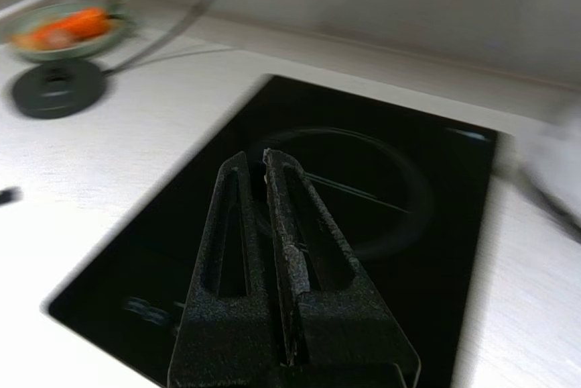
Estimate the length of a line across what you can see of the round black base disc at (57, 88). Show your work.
Actual span ≈ 12.6 cm
Edge pixels: (12, 98), (105, 79)
Span in pixels = √((105 − 12)² + (98 − 79)²) = 95 px
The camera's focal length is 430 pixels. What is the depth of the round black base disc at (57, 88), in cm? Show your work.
Depth = focal length × actual span / span in pixels = 430 × 12.6 / 95 = 57.0 cm
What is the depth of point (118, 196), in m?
0.450
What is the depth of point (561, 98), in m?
0.493
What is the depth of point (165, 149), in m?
0.502
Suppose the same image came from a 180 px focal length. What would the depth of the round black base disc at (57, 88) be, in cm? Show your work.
Depth = focal length × actual span / span in pixels = 180 × 12.6 / 95 = 23.9 cm
